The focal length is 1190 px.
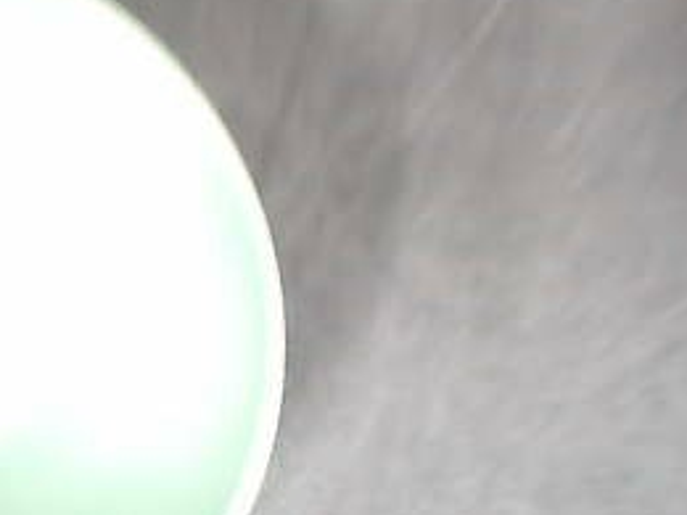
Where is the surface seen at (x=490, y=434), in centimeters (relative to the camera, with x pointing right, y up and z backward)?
(3.0, -3.6, -24.7)

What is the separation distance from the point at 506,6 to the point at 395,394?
8.0cm

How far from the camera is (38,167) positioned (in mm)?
241

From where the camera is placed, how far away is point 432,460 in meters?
0.247

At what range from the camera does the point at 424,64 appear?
0.247m

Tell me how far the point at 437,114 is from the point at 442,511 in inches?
3.16

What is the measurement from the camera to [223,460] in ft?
0.664

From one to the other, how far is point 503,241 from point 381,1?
0.054 m

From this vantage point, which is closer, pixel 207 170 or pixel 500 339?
pixel 207 170

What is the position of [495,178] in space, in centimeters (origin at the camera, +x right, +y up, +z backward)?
(3.0, 1.6, -24.7)

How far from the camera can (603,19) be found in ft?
0.816

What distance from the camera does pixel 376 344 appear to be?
0.247 meters

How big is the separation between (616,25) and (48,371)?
0.133 metres

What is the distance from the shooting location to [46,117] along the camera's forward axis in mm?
232

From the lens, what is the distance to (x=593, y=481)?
248mm

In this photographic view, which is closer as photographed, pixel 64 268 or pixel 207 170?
pixel 207 170

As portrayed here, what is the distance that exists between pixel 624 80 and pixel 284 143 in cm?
6.7

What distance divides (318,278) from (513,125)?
4.9cm

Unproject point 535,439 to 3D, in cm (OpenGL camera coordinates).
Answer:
(3.9, -3.7, -24.7)

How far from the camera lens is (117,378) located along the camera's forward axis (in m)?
0.243

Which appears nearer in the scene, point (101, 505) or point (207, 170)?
point (207, 170)
